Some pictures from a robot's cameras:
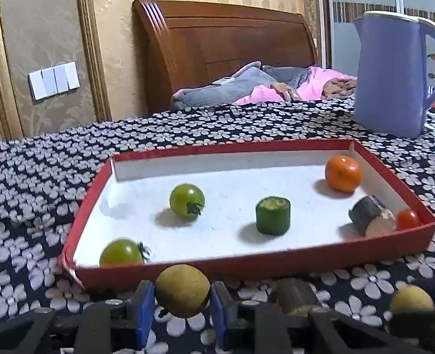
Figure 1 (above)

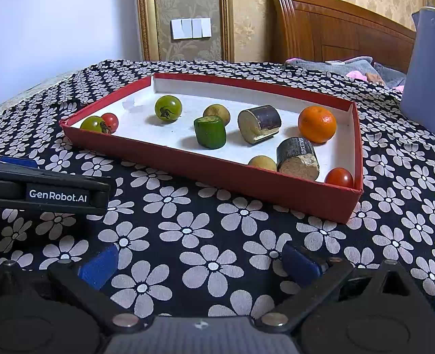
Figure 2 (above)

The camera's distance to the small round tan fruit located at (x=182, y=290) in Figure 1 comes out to 13.7 centimetres.
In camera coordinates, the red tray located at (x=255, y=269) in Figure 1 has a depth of 22.9 centimetres.
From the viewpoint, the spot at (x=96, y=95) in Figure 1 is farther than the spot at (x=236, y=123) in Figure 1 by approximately 45.6 centimetres.
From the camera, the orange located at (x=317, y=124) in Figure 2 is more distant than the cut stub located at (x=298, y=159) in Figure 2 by 6.1 centimetres.
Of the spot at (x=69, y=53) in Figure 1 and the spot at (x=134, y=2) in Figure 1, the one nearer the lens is the spot at (x=69, y=53) in Figure 1.
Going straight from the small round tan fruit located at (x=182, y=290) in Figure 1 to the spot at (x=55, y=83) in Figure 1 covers 98.7 centimetres.
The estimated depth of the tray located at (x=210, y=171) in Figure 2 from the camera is 19.7 centimetres.
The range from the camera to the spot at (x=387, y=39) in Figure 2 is 132.7 centimetres.
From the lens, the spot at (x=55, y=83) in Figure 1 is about 91.5 centimetres away.
